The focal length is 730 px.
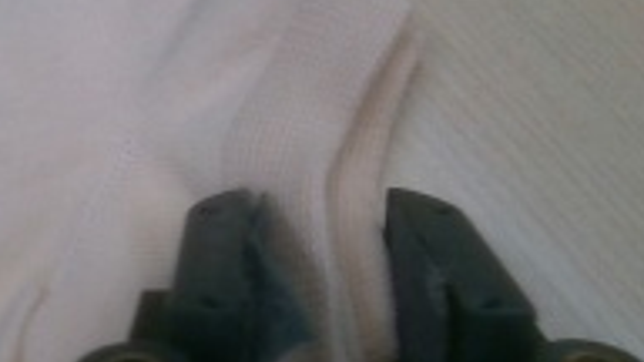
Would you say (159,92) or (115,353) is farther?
(159,92)

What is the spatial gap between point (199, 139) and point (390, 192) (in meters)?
0.028

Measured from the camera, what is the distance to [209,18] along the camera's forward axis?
0.382 ft

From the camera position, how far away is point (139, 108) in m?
0.109

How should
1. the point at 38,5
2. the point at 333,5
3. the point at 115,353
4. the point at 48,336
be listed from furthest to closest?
1. the point at 38,5
2. the point at 333,5
3. the point at 48,336
4. the point at 115,353

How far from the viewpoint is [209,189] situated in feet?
0.327

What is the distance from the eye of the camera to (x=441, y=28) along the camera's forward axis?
13.5 cm

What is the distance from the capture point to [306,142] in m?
0.100

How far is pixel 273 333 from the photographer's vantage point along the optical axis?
89mm

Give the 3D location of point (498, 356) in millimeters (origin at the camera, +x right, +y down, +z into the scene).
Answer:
(17, 17, 73)

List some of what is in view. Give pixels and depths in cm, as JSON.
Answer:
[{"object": "sock", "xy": [8, 85], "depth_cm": 12.9}]

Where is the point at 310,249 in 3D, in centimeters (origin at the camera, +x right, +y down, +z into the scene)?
(-0.2, 0.9, 9.2)

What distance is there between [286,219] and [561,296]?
0.157 feet

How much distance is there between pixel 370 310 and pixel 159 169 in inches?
1.41

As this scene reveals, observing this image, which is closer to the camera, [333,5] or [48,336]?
[48,336]

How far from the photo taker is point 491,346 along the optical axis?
0.238 feet

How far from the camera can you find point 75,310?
93 millimetres
